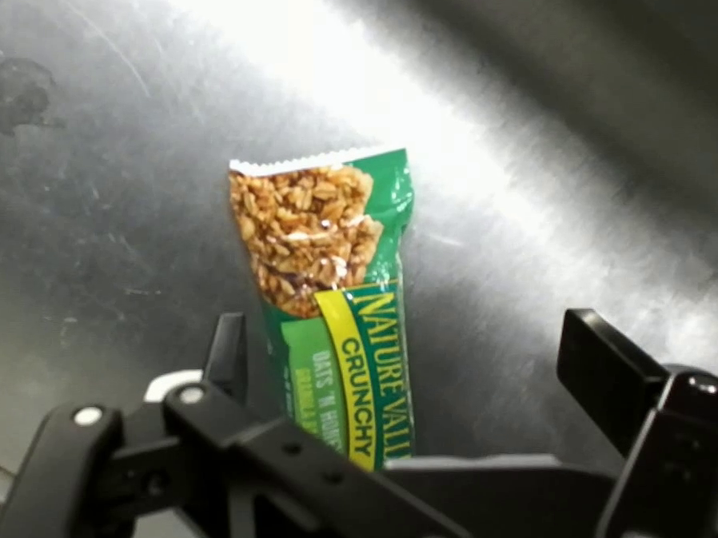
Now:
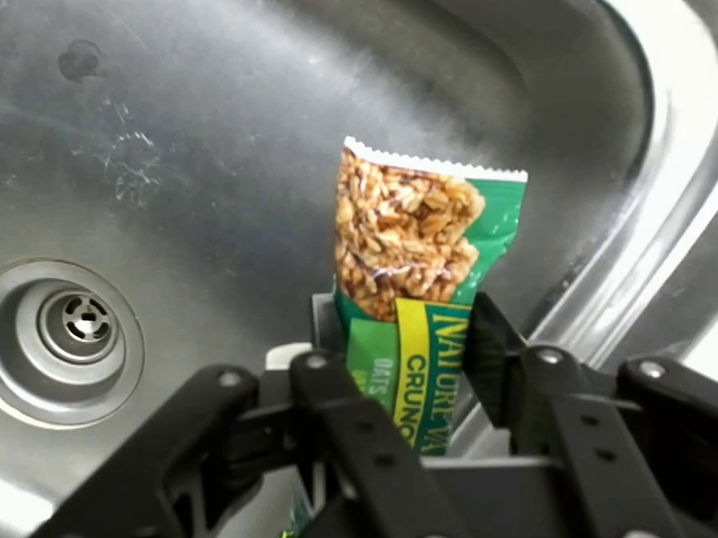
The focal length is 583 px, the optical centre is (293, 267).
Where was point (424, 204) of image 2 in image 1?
moved
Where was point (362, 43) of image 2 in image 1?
[528, 112]
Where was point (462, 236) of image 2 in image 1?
moved
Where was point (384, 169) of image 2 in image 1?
moved
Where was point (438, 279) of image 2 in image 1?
moved
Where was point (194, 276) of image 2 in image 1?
hidden
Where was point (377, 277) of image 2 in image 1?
moved
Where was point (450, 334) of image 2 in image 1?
moved
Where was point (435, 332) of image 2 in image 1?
moved
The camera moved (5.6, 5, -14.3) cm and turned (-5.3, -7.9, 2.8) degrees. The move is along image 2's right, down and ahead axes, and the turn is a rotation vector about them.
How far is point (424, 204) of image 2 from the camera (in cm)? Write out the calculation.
Same point in image 1: it moved, so can't triangulate
Depth ≈ 14.6 cm
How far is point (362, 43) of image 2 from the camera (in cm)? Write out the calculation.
Same point in image 1: (528, 112)
Lens distortion: small
With the camera's turn undone = (528, 112) rotated by (5.3, 7.9, -2.8) degrees = (627, 25)
Disparity in x = 627 - 362 = 265 px
Pixels from centre = 627 - 293 = 334 px
Depth = (focal length · move right - pixels from centre · move ahead) / disparity = (583 · 5.6 - 334 · (-14.3)) / 265 = (3264.8 - (-4776.2)) / 265 = 8041 / 265 = 30.3 cm
